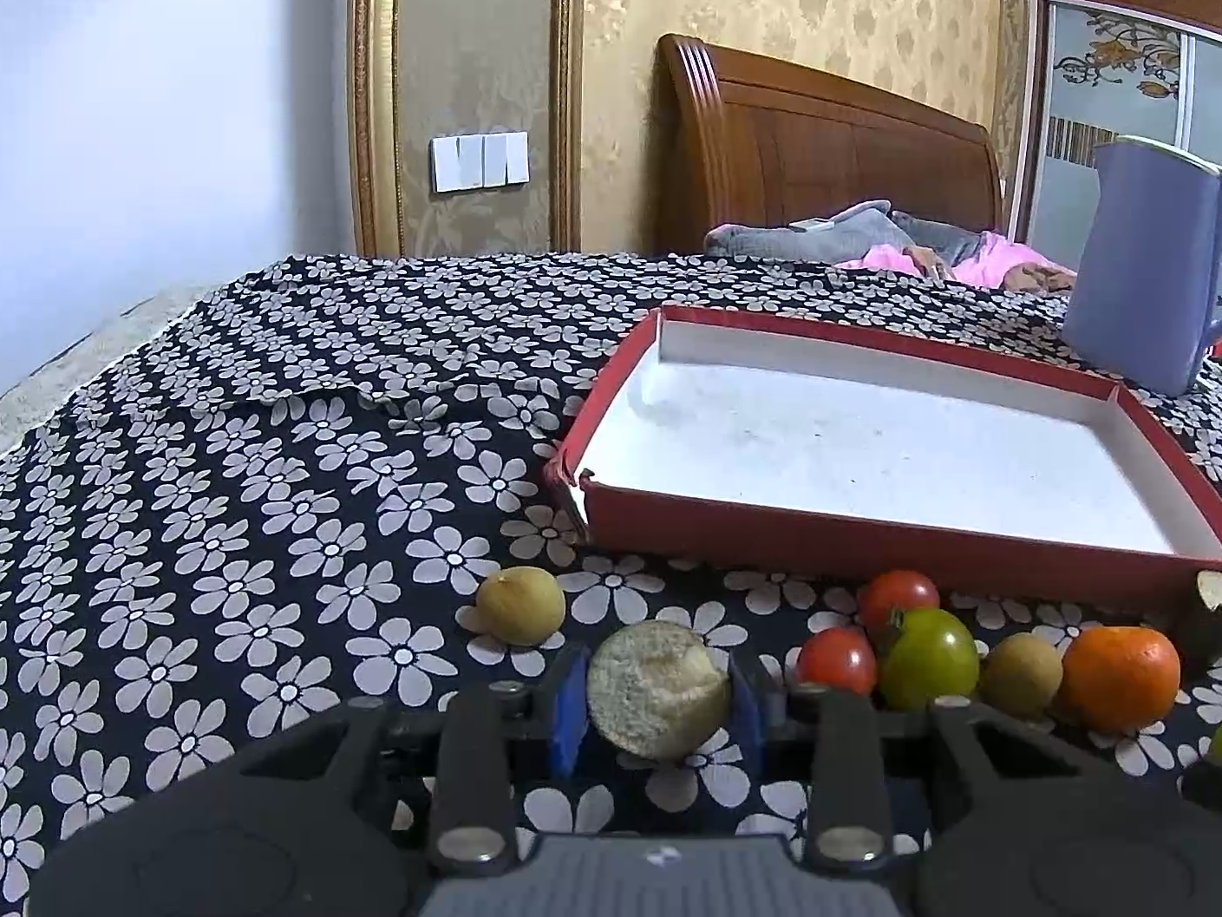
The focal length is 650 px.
Is pulling the green tomato at (930, 658) to the left in the photo a way to move it away from the small tan round fruit at (519, 606)?
No
From the camera's view, which side of the green tomato at (930, 658) should I push, right or left, to slide it toward the small tan round fruit at (519, 606)?
Right
